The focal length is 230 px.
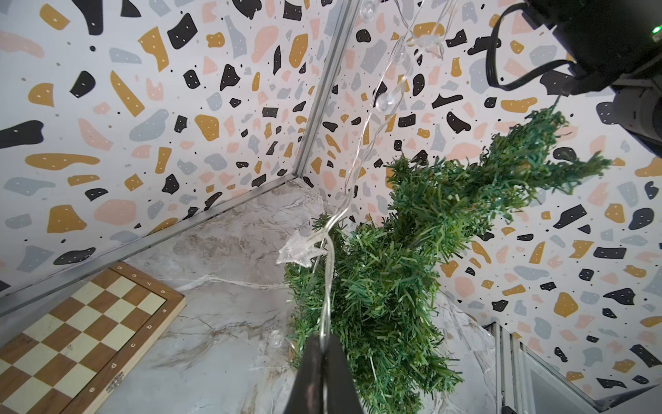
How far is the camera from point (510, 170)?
0.15 metres

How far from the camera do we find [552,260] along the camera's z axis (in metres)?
0.53

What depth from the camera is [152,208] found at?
0.45 meters

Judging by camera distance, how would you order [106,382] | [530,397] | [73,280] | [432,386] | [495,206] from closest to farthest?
[495,206]
[432,386]
[106,382]
[73,280]
[530,397]

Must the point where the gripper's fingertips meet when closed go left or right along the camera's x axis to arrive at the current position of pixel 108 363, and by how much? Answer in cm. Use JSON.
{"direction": "left", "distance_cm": 27.4}

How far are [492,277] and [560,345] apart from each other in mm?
212

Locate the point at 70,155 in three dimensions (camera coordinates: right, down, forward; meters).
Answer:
(-0.336, -0.074, 0.303)

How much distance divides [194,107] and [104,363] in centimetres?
36.5

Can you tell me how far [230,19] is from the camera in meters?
0.36

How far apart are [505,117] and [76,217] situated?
0.79 metres

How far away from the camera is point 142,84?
32.1 centimetres

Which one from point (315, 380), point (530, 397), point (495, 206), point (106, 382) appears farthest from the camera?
point (530, 397)

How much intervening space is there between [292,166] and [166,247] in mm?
440

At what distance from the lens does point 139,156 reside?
14.67 inches

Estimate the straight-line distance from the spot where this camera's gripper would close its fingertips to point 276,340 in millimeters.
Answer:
358

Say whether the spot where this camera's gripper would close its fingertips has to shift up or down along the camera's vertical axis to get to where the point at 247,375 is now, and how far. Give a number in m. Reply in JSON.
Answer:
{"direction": "down", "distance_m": 0.181}

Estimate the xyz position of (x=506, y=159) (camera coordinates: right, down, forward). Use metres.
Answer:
(0.120, -0.035, 0.155)

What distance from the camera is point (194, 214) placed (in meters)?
0.54

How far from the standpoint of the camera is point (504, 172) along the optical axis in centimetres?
15.6

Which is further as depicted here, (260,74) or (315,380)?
(260,74)

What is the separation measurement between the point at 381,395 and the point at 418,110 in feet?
1.85

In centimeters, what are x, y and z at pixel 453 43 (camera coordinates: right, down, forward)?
(26.8, -34.1, 49.1)

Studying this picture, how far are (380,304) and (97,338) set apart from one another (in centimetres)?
36.6

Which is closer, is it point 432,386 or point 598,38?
point 598,38

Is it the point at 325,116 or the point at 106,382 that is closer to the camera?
the point at 106,382

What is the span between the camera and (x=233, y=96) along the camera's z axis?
0.44m

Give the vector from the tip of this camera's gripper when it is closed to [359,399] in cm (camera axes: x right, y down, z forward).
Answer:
(0.9, -0.5, -3.4)
